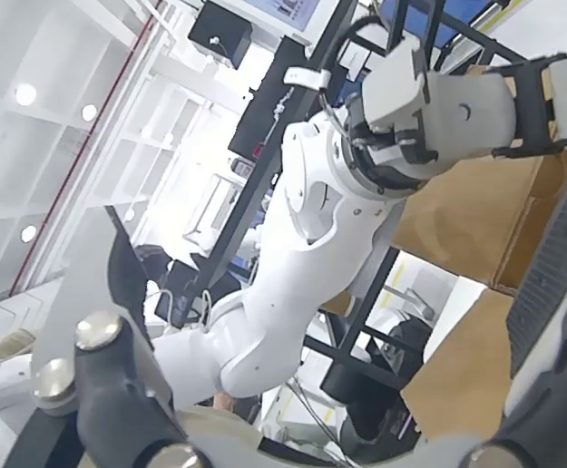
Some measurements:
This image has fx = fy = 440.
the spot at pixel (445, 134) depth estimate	0.20 m
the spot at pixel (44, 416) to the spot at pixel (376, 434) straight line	1.55 m
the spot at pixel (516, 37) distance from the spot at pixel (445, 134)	3.09 m
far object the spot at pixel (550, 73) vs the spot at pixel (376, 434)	the spot at pixel (376, 434)
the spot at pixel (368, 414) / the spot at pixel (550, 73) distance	1.48 m
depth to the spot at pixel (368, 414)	1.50 m
